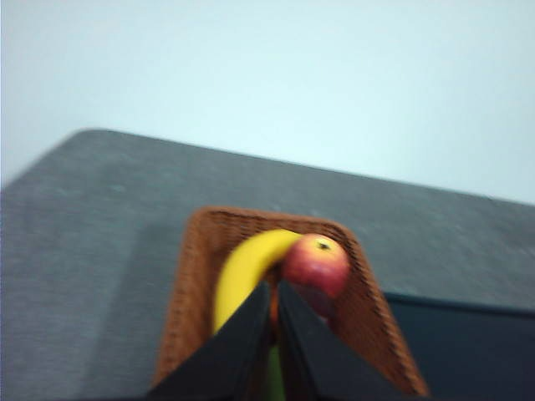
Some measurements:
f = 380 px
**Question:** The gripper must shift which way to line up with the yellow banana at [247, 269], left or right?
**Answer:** Pretty sure it's left.

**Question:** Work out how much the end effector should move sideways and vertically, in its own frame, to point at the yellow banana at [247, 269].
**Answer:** Move the gripper 27 mm left and 121 mm down.

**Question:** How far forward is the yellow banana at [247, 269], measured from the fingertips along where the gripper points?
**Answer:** Approximately 217 mm.

